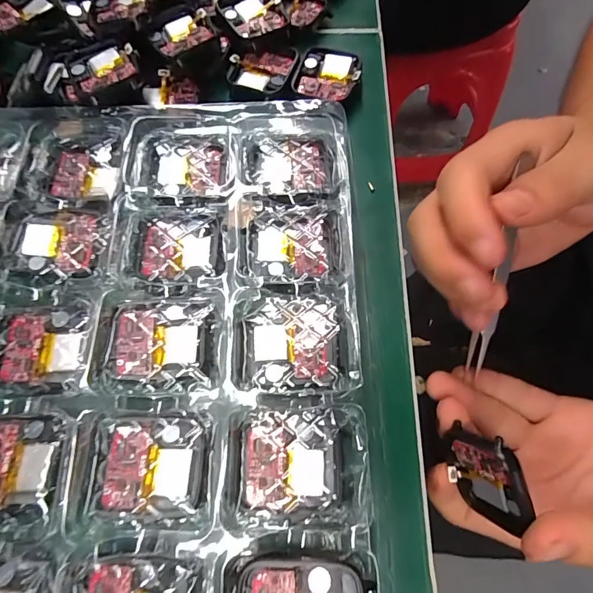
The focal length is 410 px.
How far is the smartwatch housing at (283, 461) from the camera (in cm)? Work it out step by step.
Edges: (289, 411), (289, 514)
Actual size ≈ 4.1 cm
Size in the image = 514 - 411 = 103 px
Distance from the camera = focal length · actual size / size in the image = 410 · 4.1 / 103 = 16.3 cm
